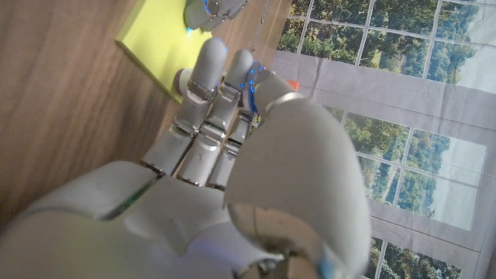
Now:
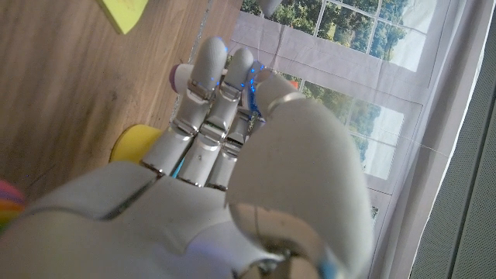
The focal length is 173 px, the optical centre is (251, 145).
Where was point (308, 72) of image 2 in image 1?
[352, 103]
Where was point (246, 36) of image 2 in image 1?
[282, 73]
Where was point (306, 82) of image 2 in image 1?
[349, 113]
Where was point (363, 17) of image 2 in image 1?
[414, 40]
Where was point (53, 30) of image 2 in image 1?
[120, 128]
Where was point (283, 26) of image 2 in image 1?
[320, 59]
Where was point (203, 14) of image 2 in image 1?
hidden
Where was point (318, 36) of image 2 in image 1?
[361, 64]
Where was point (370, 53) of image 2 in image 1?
[428, 77]
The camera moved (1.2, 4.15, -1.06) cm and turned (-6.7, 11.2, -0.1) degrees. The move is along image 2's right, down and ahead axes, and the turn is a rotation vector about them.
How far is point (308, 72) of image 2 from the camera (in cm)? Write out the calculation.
In image 1: (352, 103)
Lens distortion: small, but non-square pixels can throw off triangulation
Estimated depth ≈ 60.1 cm
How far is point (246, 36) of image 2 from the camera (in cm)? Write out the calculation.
In image 1: (282, 73)
Lens distortion: small, but non-square pixels can throw off triangulation
Estimated depth ≈ 59.1 cm
